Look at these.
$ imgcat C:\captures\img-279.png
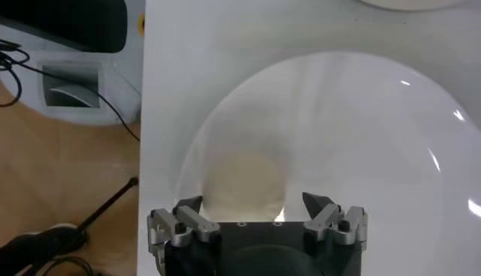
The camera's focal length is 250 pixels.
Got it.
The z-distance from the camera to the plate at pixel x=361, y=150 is 24.9 cm.
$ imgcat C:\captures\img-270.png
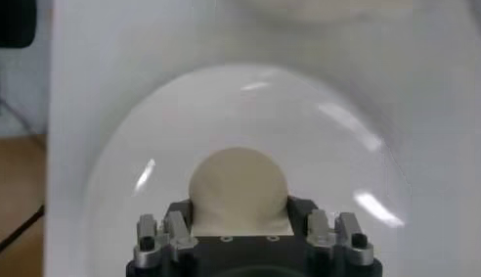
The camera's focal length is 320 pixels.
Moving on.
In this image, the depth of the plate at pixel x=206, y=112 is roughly 31.6 cm.
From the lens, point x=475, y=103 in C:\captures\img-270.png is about 37.8 cm away.
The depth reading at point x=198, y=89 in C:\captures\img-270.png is 30.8 cm.
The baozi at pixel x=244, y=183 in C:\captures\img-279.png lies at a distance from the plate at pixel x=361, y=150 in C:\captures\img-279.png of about 12.2 cm.
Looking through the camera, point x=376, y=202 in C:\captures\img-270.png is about 34.5 cm away.
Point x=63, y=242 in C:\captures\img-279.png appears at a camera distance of 89.5 cm.
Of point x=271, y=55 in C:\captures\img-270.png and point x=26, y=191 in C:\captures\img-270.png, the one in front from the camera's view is point x=271, y=55 in C:\captures\img-270.png.
